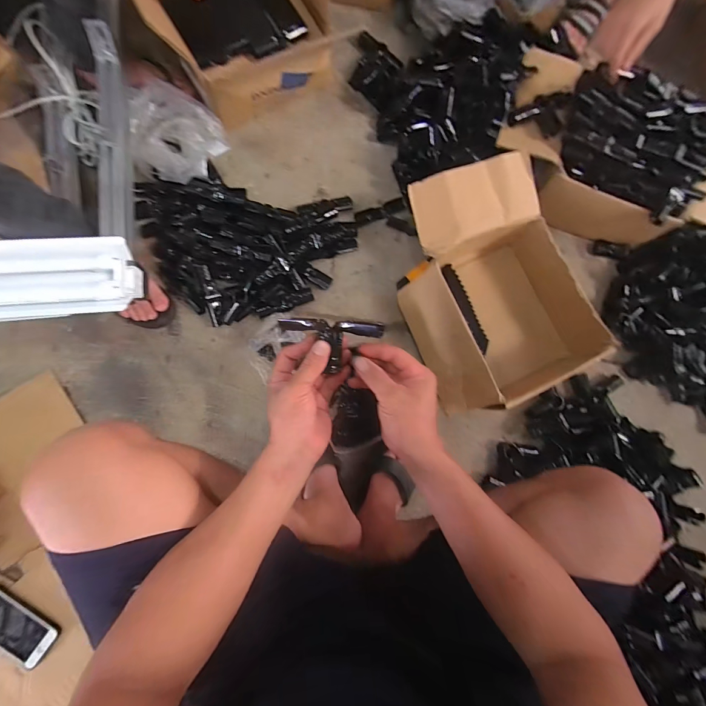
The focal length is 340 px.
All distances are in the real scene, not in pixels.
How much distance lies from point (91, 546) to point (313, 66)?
3.264ft

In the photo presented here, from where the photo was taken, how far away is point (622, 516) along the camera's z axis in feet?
1.280

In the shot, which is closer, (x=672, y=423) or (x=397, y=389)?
(x=397, y=389)

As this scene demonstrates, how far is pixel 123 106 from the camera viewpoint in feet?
2.169

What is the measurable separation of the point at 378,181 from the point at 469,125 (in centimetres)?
25.1

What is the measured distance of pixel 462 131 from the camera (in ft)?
2.706

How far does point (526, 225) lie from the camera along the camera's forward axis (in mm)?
769

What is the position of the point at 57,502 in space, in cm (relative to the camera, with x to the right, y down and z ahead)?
(-28.0, 14.2, 31.7)

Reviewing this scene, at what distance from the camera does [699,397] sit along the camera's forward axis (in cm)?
83.5

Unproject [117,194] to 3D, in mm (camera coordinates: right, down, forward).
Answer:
(-441, -296, 638)

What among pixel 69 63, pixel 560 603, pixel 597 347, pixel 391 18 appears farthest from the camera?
pixel 391 18

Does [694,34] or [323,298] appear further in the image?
[694,34]

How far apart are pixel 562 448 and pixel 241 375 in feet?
2.370

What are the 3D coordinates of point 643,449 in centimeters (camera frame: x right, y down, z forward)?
(66.0, 22.1, 76.8)

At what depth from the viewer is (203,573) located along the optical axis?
1.058ft

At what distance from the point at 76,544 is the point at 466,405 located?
648 millimetres

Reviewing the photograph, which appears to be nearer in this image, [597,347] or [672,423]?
[597,347]

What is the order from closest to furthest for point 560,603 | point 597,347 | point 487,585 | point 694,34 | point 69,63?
point 560,603 < point 487,585 < point 597,347 < point 69,63 < point 694,34

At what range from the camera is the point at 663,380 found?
2.676 feet

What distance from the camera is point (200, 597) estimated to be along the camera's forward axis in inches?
12.52

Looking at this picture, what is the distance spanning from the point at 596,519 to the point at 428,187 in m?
0.629

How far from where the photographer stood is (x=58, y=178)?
0.724 metres

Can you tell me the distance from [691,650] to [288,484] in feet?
3.349
